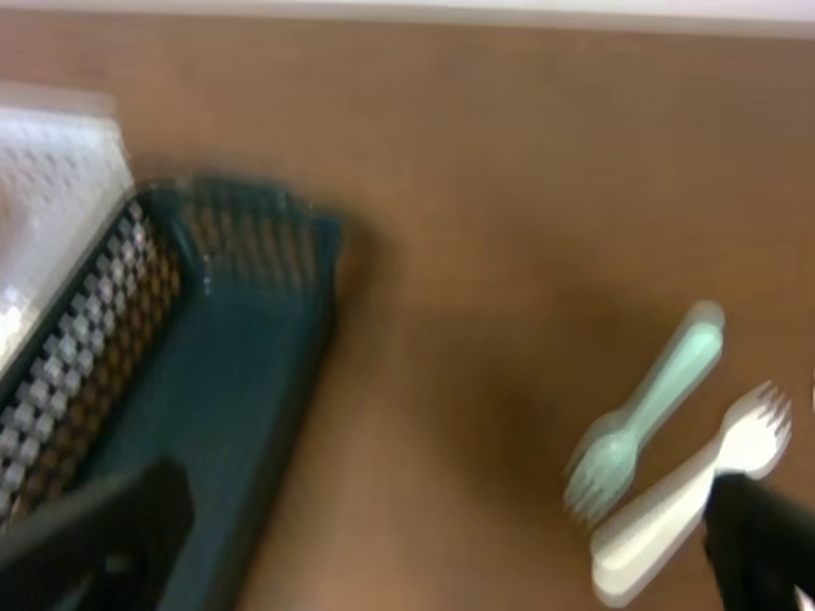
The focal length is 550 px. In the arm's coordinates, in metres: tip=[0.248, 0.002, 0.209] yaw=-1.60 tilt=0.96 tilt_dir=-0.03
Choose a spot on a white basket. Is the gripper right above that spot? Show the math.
White basket: at (16, 167)
Where the gripper would land: (444, 587)
Gap right in the picture ≈ -0.278 m
Gap up in the picture ≈ 0.234 m
Picture right, in the arm's axes = (cos(yaw), sin(yaw)) = (cos(-1.60), sin(-1.60)) = (-0.029, -1.000)
Picture up, in the arm's axes = (-sin(yaw), cos(yaw)) = (1.000, -0.029)
Move = gap right × picture right + gap up × picture up = -0.278 × (-0.029, -1.000) + 0.234 × (1.000, -0.029) = (0.242, 0.271) m
New position = tip + move = (0.248, 0.002) + (0.242, 0.271) = (0.490, 0.273) m
Distance to move = √(0.242² + 0.271²) = 0.363 m
Lined up (within 0.02 m)? 0.363 ≥ 0.02, so no
